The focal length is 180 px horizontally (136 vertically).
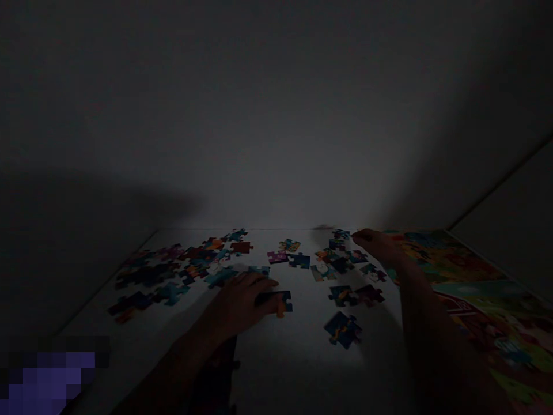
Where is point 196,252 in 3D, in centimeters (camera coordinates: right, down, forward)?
(-18.3, 14.2, 45.6)

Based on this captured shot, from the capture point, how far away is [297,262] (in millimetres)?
419

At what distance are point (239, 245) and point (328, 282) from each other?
0.244m

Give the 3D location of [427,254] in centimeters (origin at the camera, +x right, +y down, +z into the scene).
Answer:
(42.2, 17.5, 44.1)

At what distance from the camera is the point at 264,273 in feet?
1.292

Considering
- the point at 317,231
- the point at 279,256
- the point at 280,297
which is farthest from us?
the point at 317,231

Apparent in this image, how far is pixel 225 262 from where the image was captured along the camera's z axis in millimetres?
424

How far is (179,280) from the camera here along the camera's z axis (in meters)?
0.384

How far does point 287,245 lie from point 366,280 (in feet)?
0.687

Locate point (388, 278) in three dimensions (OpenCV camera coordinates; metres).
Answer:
(0.253, 0.214, 0.369)

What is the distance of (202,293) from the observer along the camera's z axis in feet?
1.175

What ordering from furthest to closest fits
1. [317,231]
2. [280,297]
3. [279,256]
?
[317,231] → [279,256] → [280,297]

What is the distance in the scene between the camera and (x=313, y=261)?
419mm

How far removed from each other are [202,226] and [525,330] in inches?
29.39

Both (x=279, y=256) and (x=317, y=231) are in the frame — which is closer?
(x=279, y=256)

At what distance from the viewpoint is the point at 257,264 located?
416 millimetres

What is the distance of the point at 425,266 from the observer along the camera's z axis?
397 millimetres

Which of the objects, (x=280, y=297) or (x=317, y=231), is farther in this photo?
(x=317, y=231)

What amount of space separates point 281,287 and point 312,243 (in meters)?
0.171

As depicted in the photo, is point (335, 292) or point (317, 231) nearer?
point (335, 292)

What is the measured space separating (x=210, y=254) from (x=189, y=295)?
4.49 inches

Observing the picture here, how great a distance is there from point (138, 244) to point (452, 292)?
0.734 m

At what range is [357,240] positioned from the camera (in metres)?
0.383
